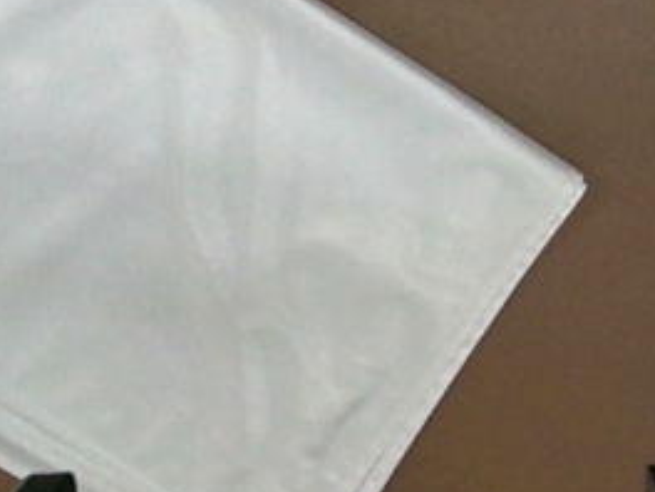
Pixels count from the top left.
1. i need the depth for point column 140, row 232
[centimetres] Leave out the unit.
61.6
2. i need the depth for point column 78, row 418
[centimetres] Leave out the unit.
64.3
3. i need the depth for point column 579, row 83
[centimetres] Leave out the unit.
57.4
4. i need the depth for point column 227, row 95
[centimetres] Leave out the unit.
59.3
